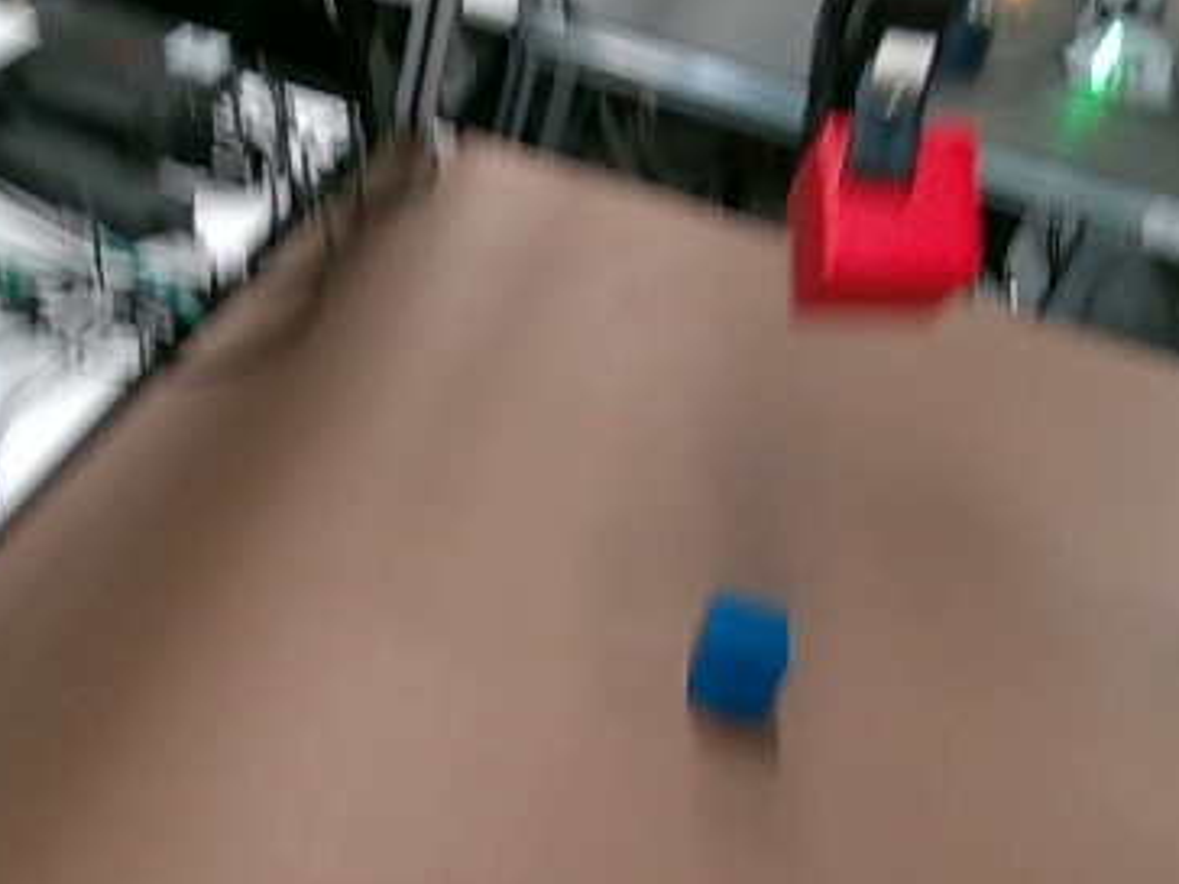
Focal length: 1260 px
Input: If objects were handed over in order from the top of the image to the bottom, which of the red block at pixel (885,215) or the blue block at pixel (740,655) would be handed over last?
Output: the blue block
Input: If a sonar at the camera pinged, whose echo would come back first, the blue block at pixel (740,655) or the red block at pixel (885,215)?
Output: the red block
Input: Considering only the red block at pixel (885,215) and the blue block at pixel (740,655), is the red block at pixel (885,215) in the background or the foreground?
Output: the foreground
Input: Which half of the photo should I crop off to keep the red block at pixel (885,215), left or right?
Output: left
